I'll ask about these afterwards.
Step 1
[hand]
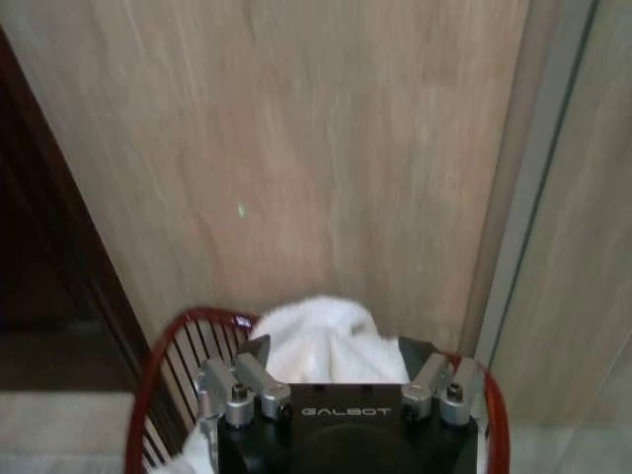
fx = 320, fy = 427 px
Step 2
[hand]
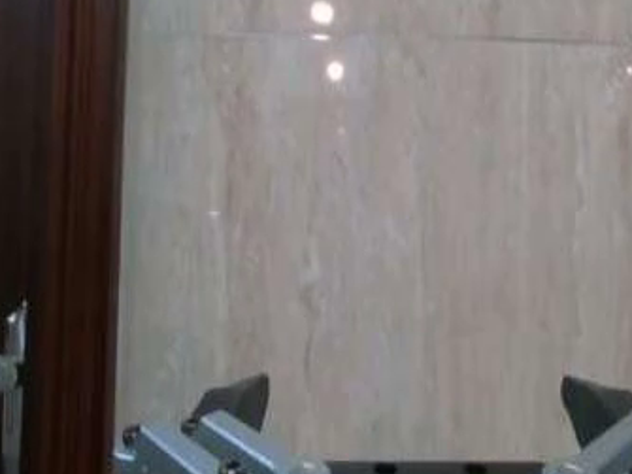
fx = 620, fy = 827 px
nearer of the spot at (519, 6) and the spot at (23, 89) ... the spot at (519, 6)
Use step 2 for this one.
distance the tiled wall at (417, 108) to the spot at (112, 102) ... 0.245 meters
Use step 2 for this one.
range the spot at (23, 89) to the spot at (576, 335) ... 0.548 meters
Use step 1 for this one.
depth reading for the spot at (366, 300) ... 0.438 meters
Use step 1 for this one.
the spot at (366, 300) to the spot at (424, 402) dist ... 0.315 meters
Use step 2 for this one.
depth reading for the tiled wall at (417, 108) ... 0.499 meters
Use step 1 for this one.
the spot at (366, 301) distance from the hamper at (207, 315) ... 0.221 meters
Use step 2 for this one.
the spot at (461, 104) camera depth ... 0.496 meters
